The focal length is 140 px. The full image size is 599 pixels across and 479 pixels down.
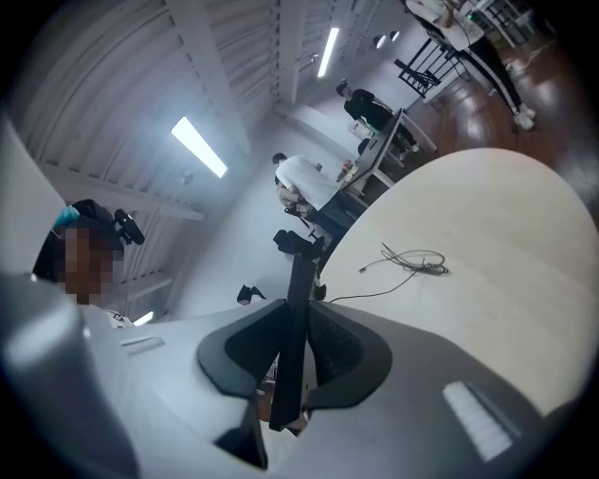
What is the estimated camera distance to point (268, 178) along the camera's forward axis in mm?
2706

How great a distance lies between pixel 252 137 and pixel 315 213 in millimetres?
2371

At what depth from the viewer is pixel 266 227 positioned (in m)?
2.674

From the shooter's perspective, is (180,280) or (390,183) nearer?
(390,183)

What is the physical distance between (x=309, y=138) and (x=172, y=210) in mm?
3061

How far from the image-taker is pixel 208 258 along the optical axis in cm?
251.1

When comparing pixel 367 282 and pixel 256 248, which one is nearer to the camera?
pixel 367 282

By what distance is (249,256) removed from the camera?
2.614m

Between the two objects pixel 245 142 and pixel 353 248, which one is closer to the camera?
pixel 353 248

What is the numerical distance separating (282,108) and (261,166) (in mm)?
1558

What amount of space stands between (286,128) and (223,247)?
9.729 ft

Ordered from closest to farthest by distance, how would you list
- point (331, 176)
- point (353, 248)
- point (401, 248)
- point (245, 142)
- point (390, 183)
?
point (401, 248) < point (353, 248) < point (390, 183) < point (245, 142) < point (331, 176)

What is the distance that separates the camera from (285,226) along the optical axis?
8.939ft

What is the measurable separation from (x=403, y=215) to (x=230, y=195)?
2.861 m

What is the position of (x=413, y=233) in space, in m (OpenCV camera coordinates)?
(0.360, -0.017, 0.379)

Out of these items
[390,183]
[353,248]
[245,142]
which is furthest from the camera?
[245,142]

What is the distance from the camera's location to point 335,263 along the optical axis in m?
0.773

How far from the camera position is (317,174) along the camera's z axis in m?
1.655

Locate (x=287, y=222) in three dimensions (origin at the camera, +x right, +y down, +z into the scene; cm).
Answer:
(-23.0, -33.1, 273.3)

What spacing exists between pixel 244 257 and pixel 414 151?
11.566 ft

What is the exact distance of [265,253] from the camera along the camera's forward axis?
2659mm

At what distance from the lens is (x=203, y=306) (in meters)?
2.459

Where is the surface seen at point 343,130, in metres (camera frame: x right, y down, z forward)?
(0.999, -2.470, 2.677)
